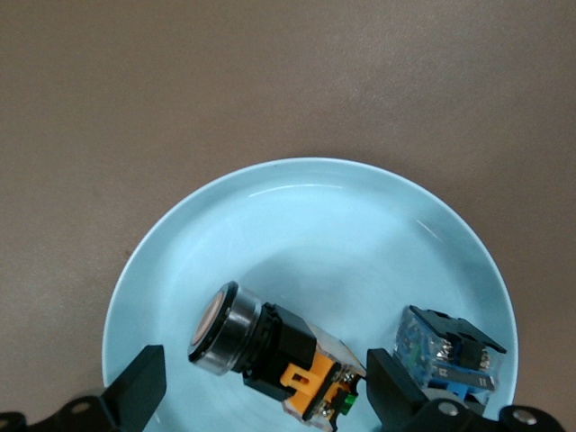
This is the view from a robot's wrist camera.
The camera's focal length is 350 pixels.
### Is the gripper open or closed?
The gripper is open.

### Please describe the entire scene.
A light blue round plate rests on a plain brown surface. On it lie a push-button component with a metallic collar, a black body and an orange section, and a smaller separate component with a clear, blue and black housing. Two black gripper fingers extend into view from the lower edge of the photograph.

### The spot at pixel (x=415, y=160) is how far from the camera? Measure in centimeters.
16.6

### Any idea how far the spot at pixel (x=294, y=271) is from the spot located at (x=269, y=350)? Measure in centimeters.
4.7

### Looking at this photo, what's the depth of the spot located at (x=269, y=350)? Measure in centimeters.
13.0

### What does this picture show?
The picture shows two electrical components on a light blue plate set on a brown surface, with black gripper fingers visible at the bottom.

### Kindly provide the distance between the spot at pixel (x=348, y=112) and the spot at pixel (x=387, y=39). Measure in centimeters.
3.8

